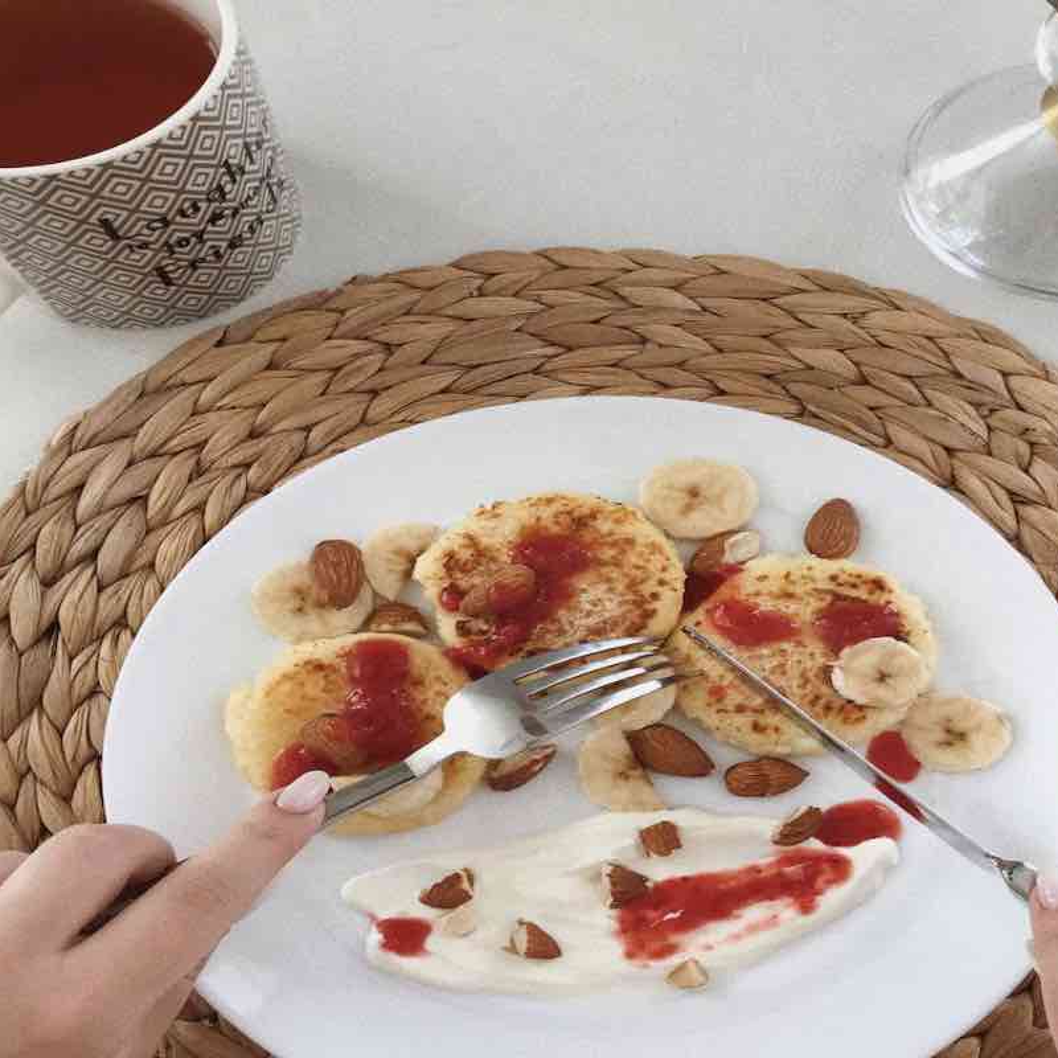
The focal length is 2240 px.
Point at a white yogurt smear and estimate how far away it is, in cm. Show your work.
Position in the image: (583, 909)
Edges: (369, 933), (893, 861)
Span in pixels = √((893 - 369)² + (933 - 861)²) = 529 px
Physical span ≈ 12.6 cm
Depth = focal length · physical span / span in pixels = 2240 · 12.6 / 529 = 53.4 cm
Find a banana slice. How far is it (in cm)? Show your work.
Position in the image: (304, 606)
Edges: (251, 595), (366, 619)
Span in pixels = √((366 - 251)² + (619 - 595)²) = 117 px
Physical span ≈ 2.9 cm
Depth = focal length · physical span / span in pixels = 2240 · 2.9 / 117 = 55.5 cm
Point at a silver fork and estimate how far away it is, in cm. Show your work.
Position in the image: (501, 722)
Edges: (82, 931), (659, 646)
Span in pixels = √((659 - 82)² + (931 - 646)²) = 644 px
Physical span ≈ 15.8 cm
Depth = focal length · physical span / span in pixels = 2240 · 15.8 / 644 = 55.0 cm
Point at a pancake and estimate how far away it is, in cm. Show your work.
Position in the image: (790, 653)
Edges: (688, 714), (901, 590)
Span in pixels = √((901 - 688)² + (714 - 590)²) = 246 px
Physical span ≈ 6.2 cm
Depth = focal length · physical span / span in pixels = 2240 · 6.2 / 246 = 56.5 cm
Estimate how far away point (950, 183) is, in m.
0.67
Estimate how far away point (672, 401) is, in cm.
59.3
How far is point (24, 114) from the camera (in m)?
0.59
